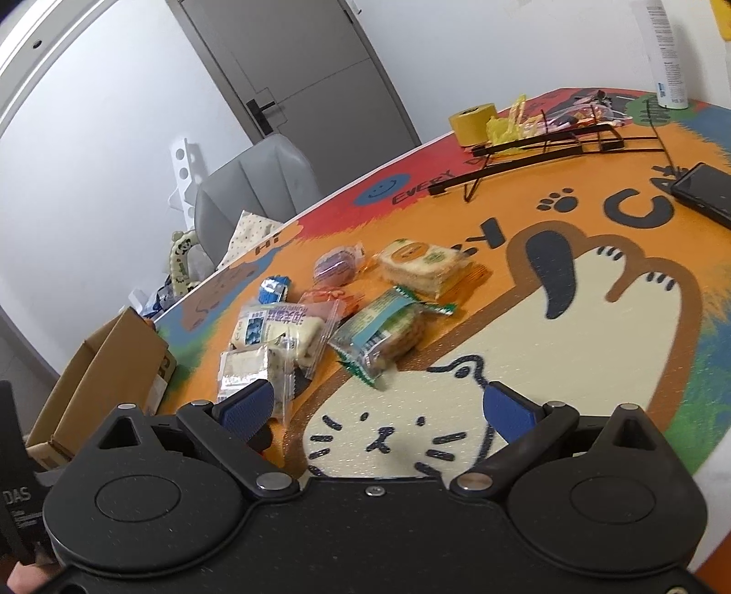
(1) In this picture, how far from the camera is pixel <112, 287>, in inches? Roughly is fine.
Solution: Pixel <112, 287> sits about 73 inches away.
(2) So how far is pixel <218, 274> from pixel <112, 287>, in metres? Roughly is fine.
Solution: Just about 1.98 metres.
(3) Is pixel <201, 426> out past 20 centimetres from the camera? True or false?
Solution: False.
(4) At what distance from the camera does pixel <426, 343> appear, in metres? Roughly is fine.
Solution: 0.23 metres, roughly.
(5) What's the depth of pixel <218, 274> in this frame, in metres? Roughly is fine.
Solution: Approximately 0.60 metres.
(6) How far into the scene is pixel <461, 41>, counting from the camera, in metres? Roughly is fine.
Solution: Close to 0.91 metres.
